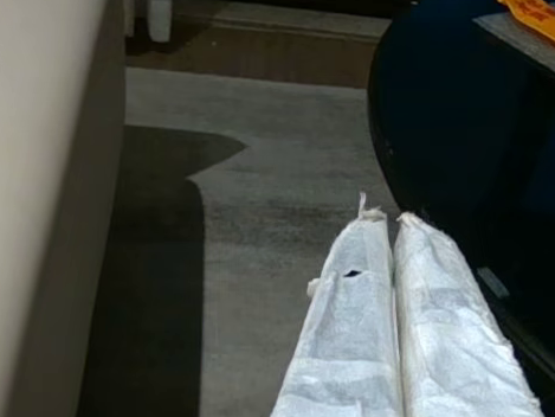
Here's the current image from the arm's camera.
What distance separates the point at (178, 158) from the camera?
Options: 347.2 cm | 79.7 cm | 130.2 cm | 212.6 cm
130.2 cm
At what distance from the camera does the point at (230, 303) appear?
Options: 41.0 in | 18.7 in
41.0 in
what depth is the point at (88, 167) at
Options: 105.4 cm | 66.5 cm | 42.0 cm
66.5 cm
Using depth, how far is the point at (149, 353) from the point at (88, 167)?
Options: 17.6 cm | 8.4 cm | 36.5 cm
36.5 cm
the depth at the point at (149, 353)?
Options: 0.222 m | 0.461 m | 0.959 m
0.959 m
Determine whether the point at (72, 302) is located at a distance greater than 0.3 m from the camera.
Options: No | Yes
Yes
